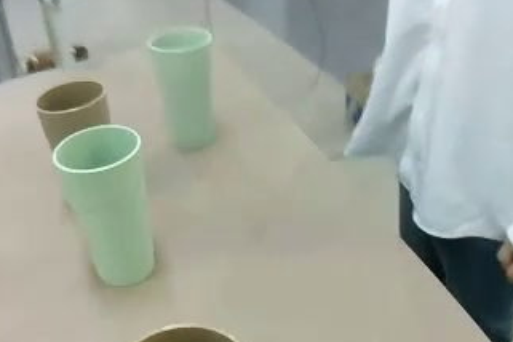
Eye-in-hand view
Give your best guess for how wide the mint cup at x=122, y=224 is. I need it in mm.

73mm

Work out how long the mint cup at x=122, y=224 is. I need it in mm.

174mm

Say the depth of the mint cup at x=122, y=224. I need it in mm.

571mm

